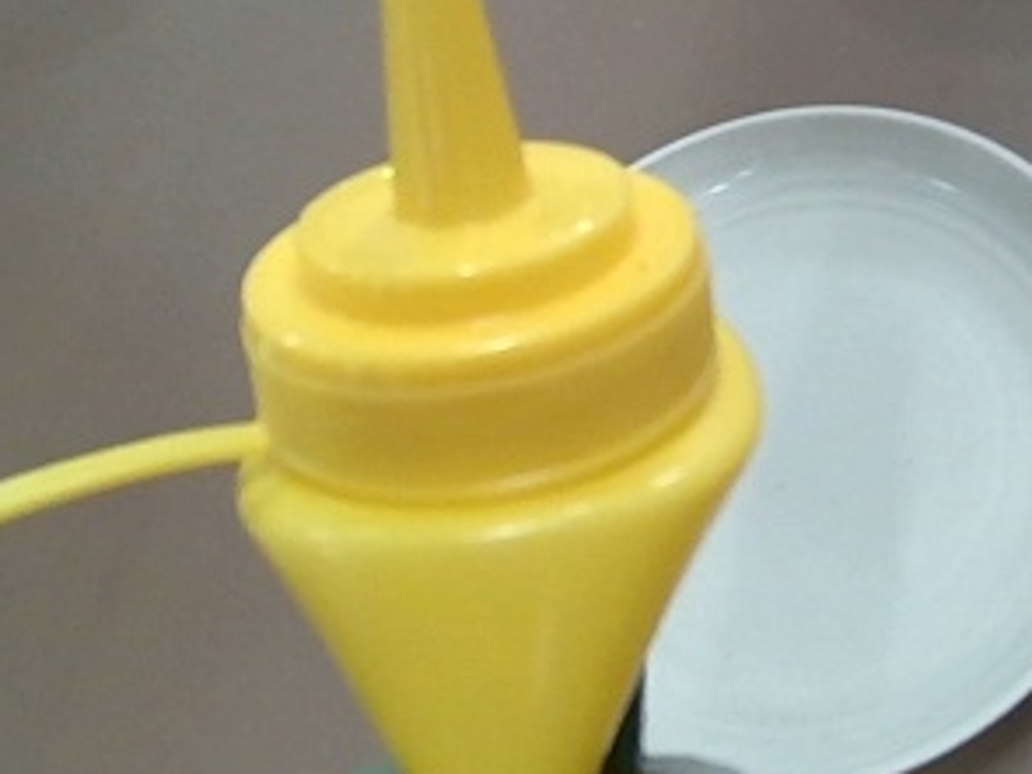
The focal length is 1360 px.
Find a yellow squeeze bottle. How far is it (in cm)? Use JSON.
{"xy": [509, 408], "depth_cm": 10.6}
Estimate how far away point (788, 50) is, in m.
0.46
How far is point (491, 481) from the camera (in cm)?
10.8
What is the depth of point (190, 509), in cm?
44.6
